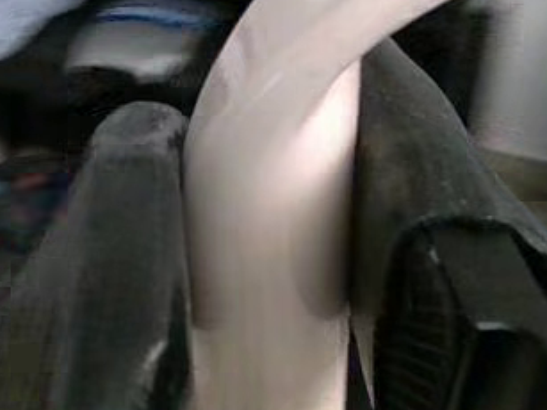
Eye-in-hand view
depth to the point at <344, 168>: 0.075 metres
the point at <309, 97> depth from viewpoint: 0.066 metres
line length the point at <318, 163> to the point at <309, 97>: 0.008 metres
measured depth of the point at <223, 202>: 0.074 metres
measured distance the point at <400, 147> to the point at <223, 202>: 0.018 metres
